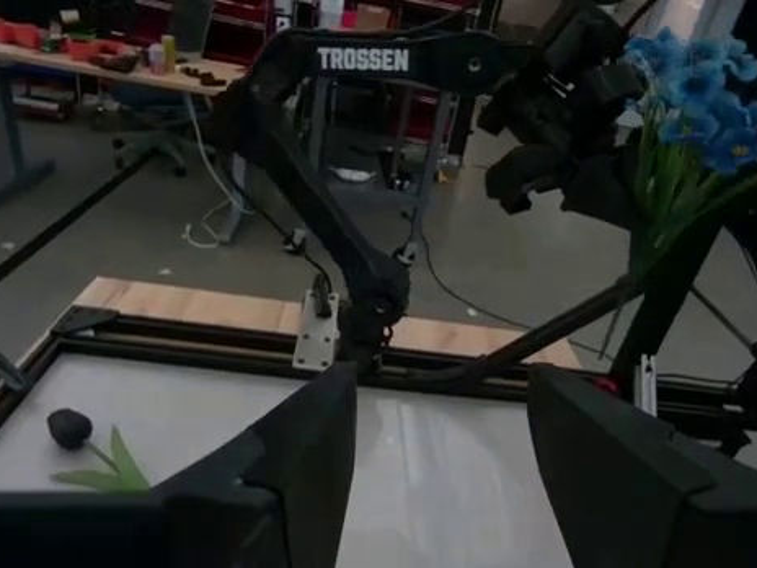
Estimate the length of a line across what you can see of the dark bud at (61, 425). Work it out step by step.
Real span ≈ 4.3 cm
Edges: (47, 418), (86, 438)
Span in the image = √((86 - 47)² + (438 - 418)²) = 44 px
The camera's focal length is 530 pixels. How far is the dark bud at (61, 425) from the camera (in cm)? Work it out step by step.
Depth = focal length · real span / span in the image = 530 · 4.3 / 44 = 51.8 cm
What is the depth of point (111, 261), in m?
2.47
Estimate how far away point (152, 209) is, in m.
3.01
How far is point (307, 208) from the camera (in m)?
0.60
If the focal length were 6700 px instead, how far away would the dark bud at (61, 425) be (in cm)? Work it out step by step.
Depth = focal length · real span / span in the image = 6700 · 4.3 / 44 = 654.8 cm
